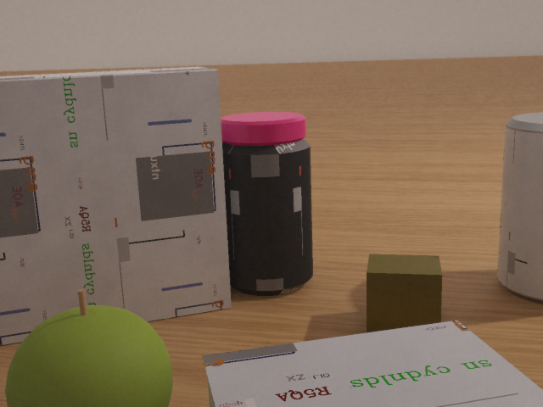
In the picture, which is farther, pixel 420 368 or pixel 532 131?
pixel 532 131

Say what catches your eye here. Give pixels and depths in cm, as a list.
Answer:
- jar (267, 202): 40.2 cm

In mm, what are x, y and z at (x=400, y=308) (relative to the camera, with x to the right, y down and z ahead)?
(72, 58, 357)

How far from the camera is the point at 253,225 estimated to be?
1.335 feet

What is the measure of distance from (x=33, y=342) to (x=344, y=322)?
0.190 metres

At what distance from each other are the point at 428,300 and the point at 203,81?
175mm

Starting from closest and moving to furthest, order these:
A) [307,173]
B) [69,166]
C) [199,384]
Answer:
1. [199,384]
2. [69,166]
3. [307,173]

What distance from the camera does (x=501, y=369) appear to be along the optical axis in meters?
0.257

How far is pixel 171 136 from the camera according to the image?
1.213ft

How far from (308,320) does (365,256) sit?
12.3 centimetres

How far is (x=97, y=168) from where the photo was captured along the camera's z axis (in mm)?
361

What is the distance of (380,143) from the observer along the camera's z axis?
100.8 cm

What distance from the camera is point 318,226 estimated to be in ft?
1.889

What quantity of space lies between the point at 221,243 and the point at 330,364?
0.145 meters

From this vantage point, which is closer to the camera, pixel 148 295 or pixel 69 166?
pixel 69 166

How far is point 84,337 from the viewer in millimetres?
242

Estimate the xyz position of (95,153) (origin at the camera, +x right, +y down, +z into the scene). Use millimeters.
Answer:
(-98, -28, 359)

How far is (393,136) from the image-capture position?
1071mm
